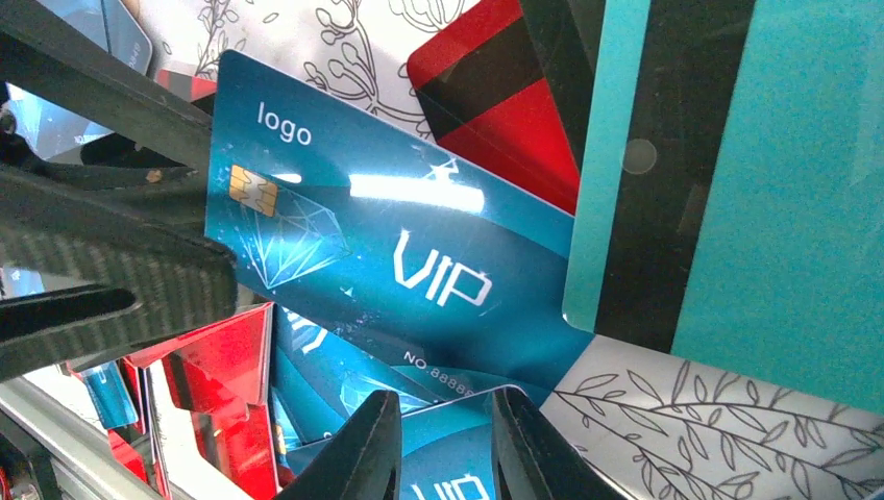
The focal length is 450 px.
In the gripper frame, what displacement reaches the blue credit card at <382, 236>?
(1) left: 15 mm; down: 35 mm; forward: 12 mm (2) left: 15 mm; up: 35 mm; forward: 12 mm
(2)
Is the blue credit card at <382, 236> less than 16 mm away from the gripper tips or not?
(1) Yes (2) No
(2)
